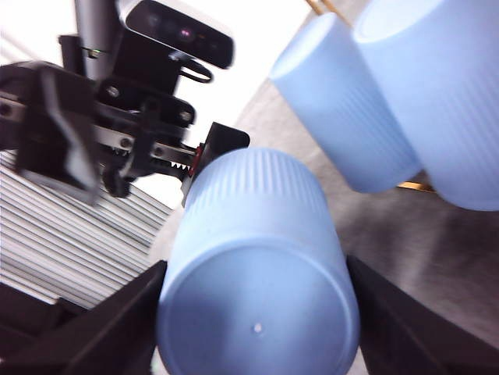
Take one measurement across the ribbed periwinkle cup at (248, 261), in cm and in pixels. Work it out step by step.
Real span ≈ 4.9 cm
Opposite edges: (169, 261), (345, 261)
Span in pixels = 345 - 169 = 176 px
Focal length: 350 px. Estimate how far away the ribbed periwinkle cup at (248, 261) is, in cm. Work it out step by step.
Depth = focal length · real span / span in pixels = 350 · 4.9 / 176 = 9.7 cm
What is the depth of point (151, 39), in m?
0.21
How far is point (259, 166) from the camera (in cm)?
12.6
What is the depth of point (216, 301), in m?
0.09
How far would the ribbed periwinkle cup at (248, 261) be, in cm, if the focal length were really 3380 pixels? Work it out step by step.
Depth = focal length · real span / span in pixels = 3380 · 4.9 / 176 = 94.1 cm
